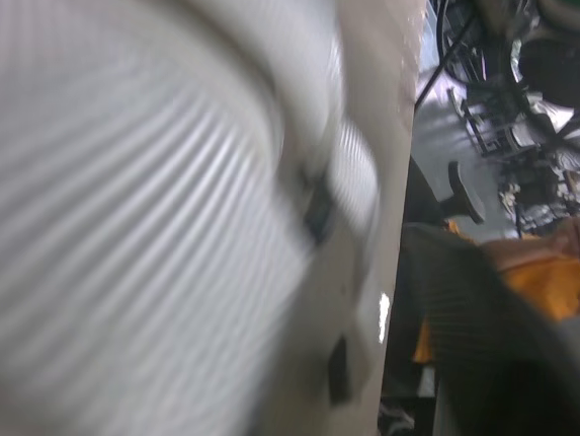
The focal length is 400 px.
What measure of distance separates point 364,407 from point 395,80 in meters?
0.222

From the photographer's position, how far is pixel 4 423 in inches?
3.08

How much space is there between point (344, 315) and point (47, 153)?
12.1 cm

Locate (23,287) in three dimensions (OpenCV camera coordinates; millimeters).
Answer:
(-54, 14, 82)

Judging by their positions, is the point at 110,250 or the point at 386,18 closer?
the point at 110,250

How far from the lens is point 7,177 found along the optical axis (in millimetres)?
84

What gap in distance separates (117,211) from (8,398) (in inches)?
1.75

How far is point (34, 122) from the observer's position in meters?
0.090

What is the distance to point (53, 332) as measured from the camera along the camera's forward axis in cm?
7.8

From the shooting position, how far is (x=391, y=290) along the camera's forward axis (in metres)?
0.204

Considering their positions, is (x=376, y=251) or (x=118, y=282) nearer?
(x=118, y=282)

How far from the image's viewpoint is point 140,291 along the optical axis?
0.322 feet

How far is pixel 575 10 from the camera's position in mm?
217

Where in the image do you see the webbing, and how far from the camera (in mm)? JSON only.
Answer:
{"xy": [131, 237], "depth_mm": 101}

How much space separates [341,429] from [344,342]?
3.2 cm

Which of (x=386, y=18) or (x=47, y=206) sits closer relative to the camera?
(x=47, y=206)

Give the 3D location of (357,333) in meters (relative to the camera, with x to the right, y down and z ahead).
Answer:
(0.029, 0.050, 0.170)

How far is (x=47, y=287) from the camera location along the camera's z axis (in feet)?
0.279
